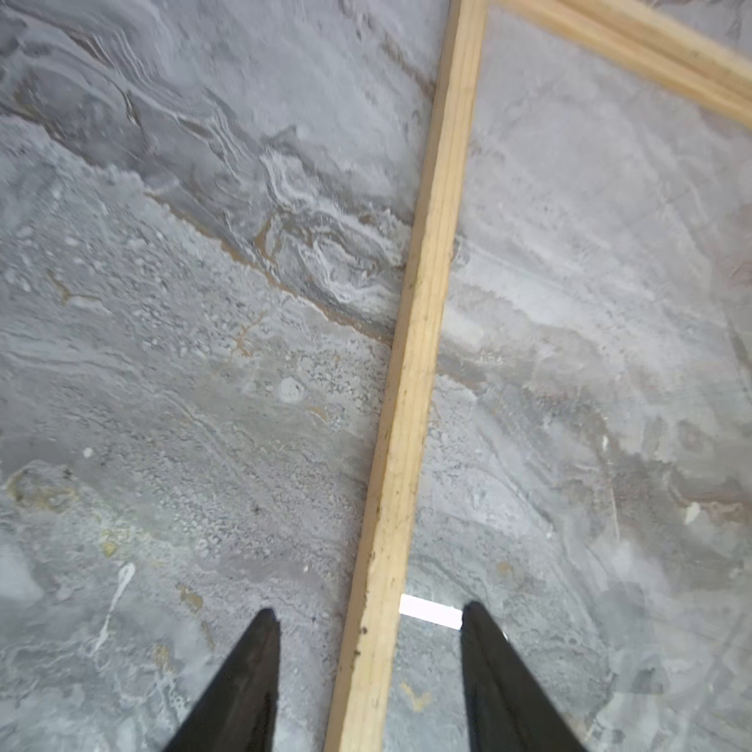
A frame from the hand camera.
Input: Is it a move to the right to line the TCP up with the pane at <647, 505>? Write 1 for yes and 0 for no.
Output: 1
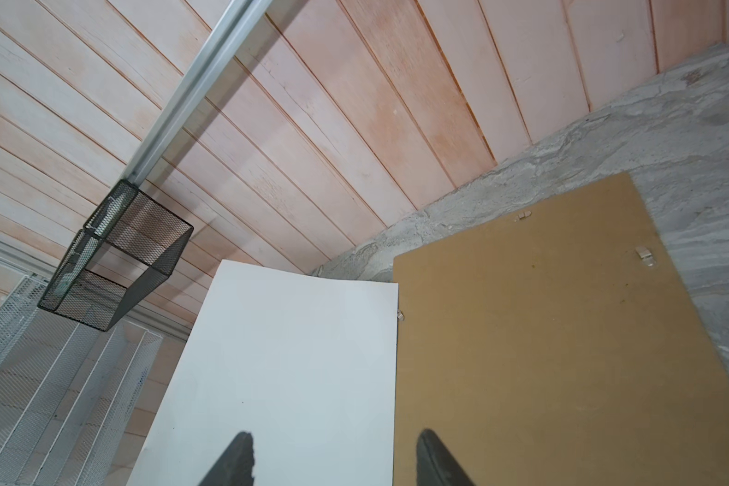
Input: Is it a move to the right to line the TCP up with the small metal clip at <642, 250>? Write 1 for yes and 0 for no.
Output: 1
